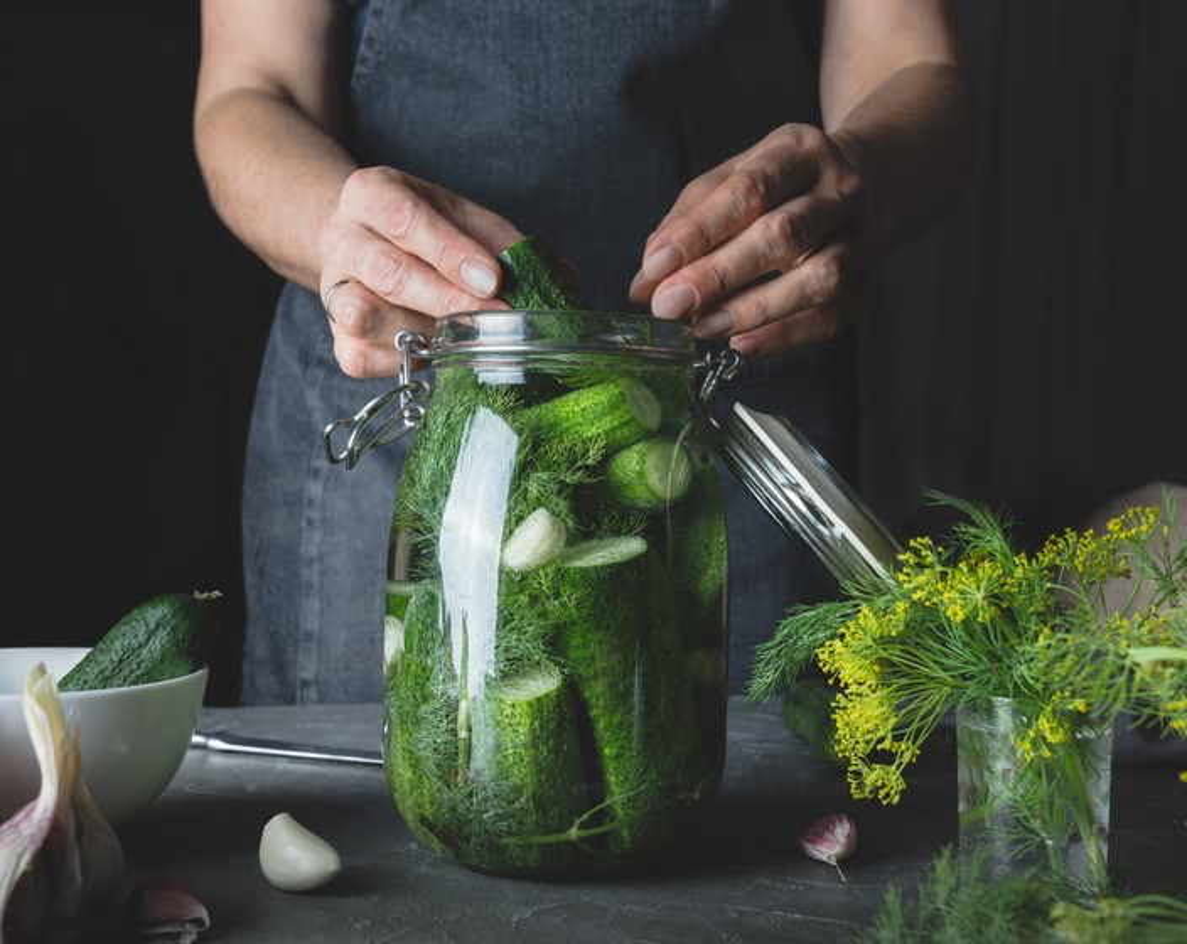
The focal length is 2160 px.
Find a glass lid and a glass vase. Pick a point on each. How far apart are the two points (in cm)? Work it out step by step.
Glass lid: at (805, 494), depth ~ 85.6 cm
Glass vase: at (1032, 796), depth ~ 79.3 cm
Difference across the image ~ 13.4 cm
Depth difference = 85.6 - 79.3 = 6.3 cm
Total distance = sqrt(difference across the image**2 + depth difference**2) = sqrt(13.4**2 + 6.3**2) = 14.8 cm
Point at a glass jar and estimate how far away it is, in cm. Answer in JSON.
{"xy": [555, 595], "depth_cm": 78.6}
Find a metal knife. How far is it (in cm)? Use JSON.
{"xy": [282, 749], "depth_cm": 100.4}
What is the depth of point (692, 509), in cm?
82.6
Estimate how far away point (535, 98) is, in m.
1.30
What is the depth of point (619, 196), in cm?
132.1
